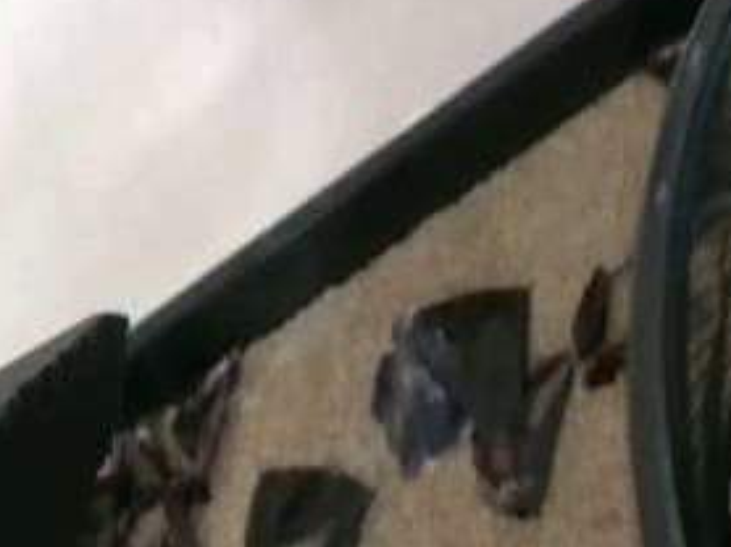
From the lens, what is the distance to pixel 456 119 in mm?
447

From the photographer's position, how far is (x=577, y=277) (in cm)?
43.0

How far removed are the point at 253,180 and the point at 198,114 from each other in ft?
0.15

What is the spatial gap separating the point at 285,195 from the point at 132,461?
14.1 centimetres

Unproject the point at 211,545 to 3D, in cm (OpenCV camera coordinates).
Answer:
(-7.8, 10.5, 43.2)

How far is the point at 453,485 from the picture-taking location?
1.327ft

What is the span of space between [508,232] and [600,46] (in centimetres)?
8.8

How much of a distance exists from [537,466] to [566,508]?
2.1 cm

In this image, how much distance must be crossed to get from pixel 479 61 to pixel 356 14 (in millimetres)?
77

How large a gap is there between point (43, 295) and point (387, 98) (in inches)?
7.17

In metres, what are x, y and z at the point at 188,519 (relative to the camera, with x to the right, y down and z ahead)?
(-0.092, 0.097, 0.443)

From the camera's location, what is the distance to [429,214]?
1.551 ft

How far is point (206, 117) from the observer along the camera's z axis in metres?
0.39

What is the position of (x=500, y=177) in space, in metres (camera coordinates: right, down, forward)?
(0.075, -0.039, 0.471)

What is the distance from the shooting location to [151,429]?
18.59 inches

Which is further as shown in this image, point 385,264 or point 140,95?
point 385,264

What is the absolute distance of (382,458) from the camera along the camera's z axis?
0.42 m

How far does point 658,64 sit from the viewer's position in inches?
18.43

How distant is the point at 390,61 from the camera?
16.44 inches
